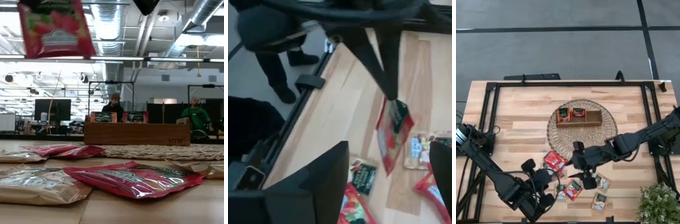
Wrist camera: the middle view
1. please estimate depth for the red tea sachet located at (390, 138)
That's 171 millimetres.
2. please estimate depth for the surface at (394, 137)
That's 163 millimetres.
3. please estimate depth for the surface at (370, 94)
That's 383 millimetres.
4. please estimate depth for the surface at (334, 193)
That's 79 millimetres.
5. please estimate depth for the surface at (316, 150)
That's 337 millimetres.
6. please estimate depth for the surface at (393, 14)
That's 131 millimetres.
